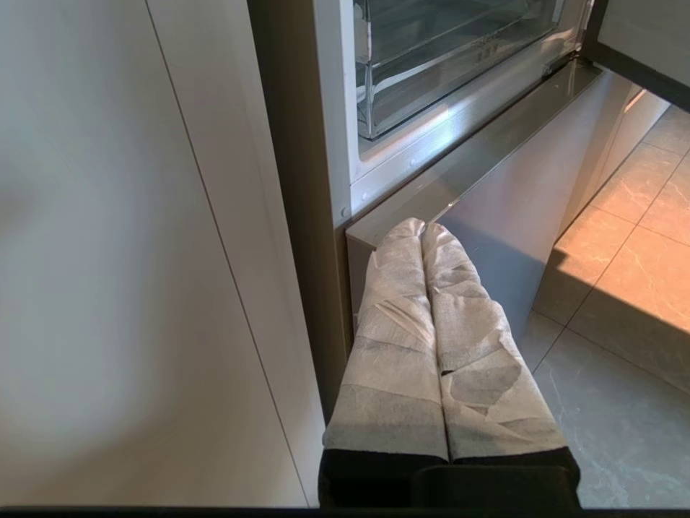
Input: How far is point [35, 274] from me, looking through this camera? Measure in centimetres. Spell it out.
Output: Twenty-seven centimetres
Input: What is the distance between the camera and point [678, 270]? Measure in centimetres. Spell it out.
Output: One hundred thirty-nine centimetres
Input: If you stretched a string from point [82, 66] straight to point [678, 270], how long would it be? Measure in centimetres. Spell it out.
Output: One hundred sixty-five centimetres
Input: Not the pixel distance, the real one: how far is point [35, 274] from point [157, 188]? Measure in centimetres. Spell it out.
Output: Eight centimetres
